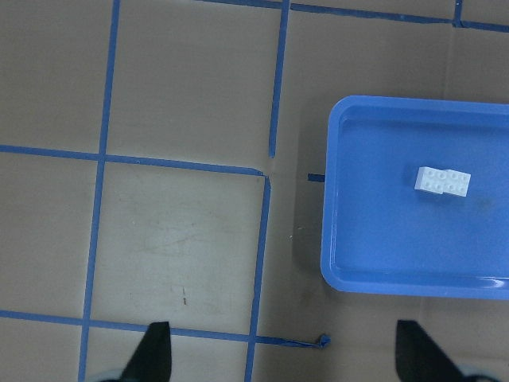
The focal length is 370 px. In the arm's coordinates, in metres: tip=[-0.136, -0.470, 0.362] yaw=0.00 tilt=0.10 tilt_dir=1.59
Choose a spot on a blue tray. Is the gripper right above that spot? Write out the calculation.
Blue tray: pixel (396, 239)
Going straight down, the gripper lands at: (266, 230)
Error right in the picture ~ 0.186 m
Error up in the picture ~ -0.014 m
Picture right, in the arm's axes = (cos(yaw), sin(yaw)) = (cos(0.00), sin(0.00)) = (1.000, 0.000)
Picture up, in the arm's axes = (-sin(yaw), cos(yaw)) = (0.000, 1.000)
Move = error right * picture right + error up * picture up = 0.186 * (1.000, 0.000) + (-0.014) * (0.000, 1.000) = (0.186, -0.014) m
Target = tip + move = (-0.136, -0.470) + (0.186, -0.014) = (0.050, -0.484) m
Length of the move = sqrt(0.186**2 + (-0.014)**2) = 0.187 m
Lined up (within 0.02 m)? 0.187 >= 0.02, so no
